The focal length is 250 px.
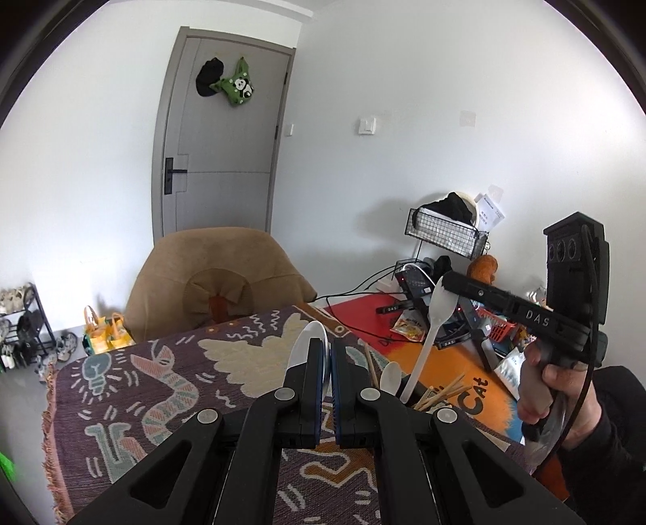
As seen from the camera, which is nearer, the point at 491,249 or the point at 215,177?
the point at 491,249

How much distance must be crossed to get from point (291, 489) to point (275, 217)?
5.701 feet

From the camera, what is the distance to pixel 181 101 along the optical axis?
1.020m

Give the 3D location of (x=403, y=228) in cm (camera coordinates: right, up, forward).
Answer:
(32.6, 21.7, 98.2)

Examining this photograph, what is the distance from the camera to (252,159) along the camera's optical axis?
153.4 cm

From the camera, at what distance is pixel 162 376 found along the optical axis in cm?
36.4

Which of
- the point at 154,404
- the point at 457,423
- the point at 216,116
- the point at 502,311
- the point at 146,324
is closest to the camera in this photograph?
the point at 457,423

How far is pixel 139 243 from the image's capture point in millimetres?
1260

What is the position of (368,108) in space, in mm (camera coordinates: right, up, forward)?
(205, 820, 967)

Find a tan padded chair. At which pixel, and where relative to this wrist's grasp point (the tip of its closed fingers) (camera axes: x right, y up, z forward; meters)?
(214,271), offset (-0.317, 0.063, 0.536)

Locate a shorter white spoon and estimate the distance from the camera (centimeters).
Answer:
[391, 378], 29.3 centimeters

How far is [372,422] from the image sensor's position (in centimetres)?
7.1

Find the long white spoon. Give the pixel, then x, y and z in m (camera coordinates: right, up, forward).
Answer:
(434, 323), at (0.108, -0.042, 0.226)

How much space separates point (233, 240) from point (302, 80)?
4.445ft

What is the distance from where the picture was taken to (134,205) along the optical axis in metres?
1.141

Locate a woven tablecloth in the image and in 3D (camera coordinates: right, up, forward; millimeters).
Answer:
(141, 396), at (-318, -200, 310)

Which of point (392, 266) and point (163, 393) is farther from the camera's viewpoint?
point (392, 266)

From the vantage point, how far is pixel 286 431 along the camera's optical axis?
0.067m

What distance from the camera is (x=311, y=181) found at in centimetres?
138.6

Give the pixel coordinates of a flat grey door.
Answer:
[222, 141]

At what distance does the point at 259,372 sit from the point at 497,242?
0.804 m

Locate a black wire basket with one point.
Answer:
(444, 232)
